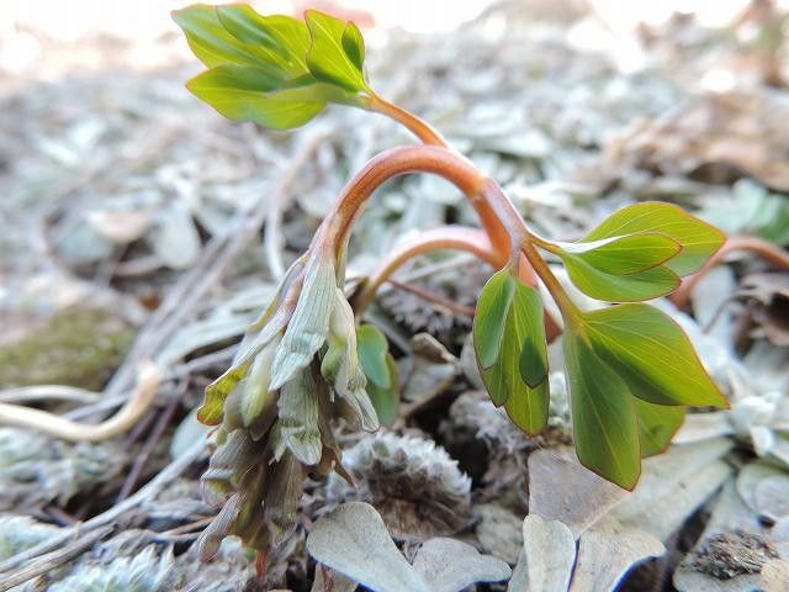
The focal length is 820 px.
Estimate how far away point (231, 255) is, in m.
0.196
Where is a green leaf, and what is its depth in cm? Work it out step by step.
Position in the image: (602, 415)
Endpoints: (572, 328), (626, 489)
Apparent size = √((626 − 572)² + (489 − 328)²) = 170 px
Physical size ≈ 2.1 cm
Depth = focal length × physical size ÷ apparent size = 820 × 2.1 ÷ 170 = 10.1 cm
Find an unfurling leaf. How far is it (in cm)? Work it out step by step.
Position in the image: (631, 387)
Endpoints: (619, 484), (639, 304)
Apparent size = √((639 − 619)² + (484 − 304)²) = 181 px
Physical size ≈ 2.2 cm
Depth = focal length × physical size ÷ apparent size = 820 × 2.2 ÷ 181 = 10.0 cm
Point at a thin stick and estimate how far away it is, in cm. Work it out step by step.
Position in the image: (204, 274)
Endpoints: (105, 392), (322, 136)
Apparent size = √((322 − 105)² + (392 − 136)²) = 336 px
Physical size ≈ 7.9 cm
Depth = focal length × physical size ÷ apparent size = 820 × 7.9 ÷ 336 = 19.3 cm
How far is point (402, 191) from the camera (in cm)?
19.7
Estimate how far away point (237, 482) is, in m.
0.094
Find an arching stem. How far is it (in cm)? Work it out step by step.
Position in the image: (438, 139)
Endpoints: (374, 94), (508, 244)
Apparent size = √((508 − 374)² + (244 − 94)²) = 201 px
Physical size ≈ 2.9 cm
Depth = focal length × physical size ÷ apparent size = 820 × 2.9 ÷ 201 = 11.8 cm
